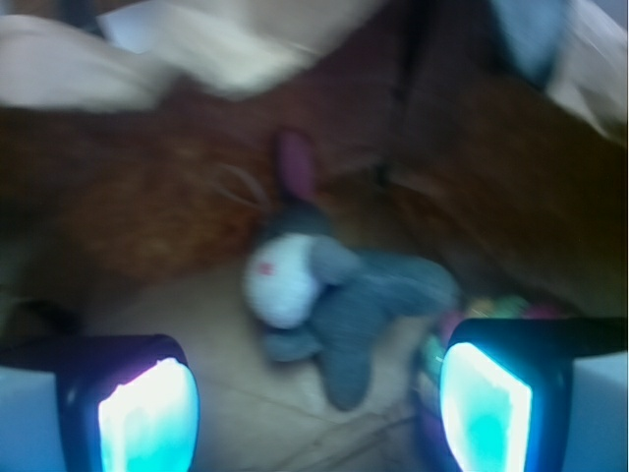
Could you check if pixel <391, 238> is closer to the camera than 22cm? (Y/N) Y
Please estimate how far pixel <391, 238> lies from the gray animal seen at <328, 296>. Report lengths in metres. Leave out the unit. 0.064
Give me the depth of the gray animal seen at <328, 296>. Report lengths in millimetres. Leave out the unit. 96
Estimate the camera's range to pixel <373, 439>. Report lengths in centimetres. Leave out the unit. 10.8
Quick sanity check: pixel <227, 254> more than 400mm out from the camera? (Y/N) N
